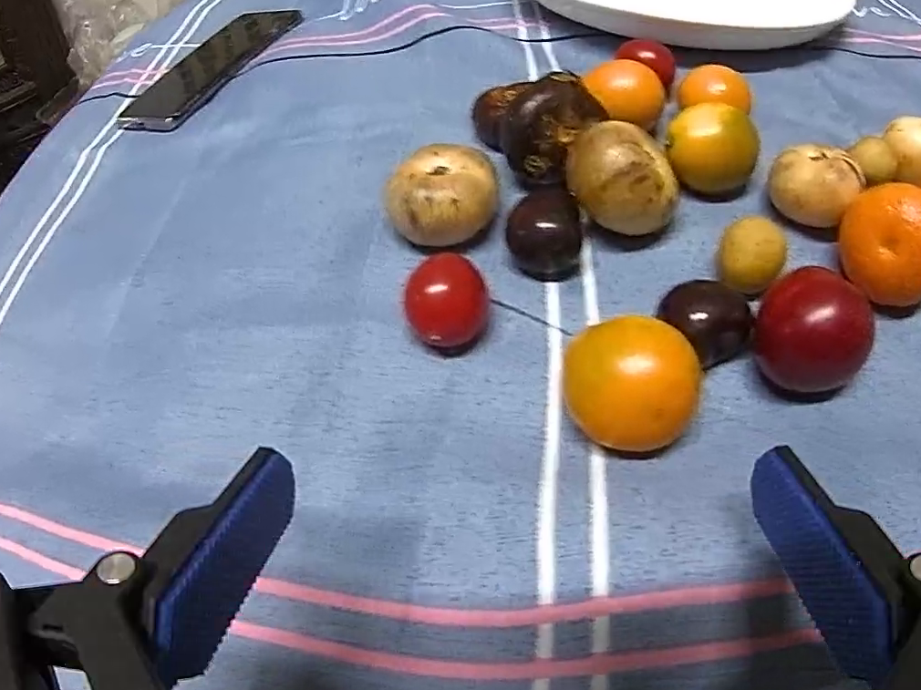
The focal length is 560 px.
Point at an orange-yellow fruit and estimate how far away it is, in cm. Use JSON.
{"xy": [633, 385], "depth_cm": 14.0}
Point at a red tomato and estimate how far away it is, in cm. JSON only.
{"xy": [446, 301], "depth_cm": 17.4}
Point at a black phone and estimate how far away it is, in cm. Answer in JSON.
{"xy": [212, 68], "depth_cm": 33.5}
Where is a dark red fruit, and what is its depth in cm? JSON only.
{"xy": [815, 330], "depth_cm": 14.4}
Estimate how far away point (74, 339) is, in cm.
20.0
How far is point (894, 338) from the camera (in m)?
0.169
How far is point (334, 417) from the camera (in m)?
0.170
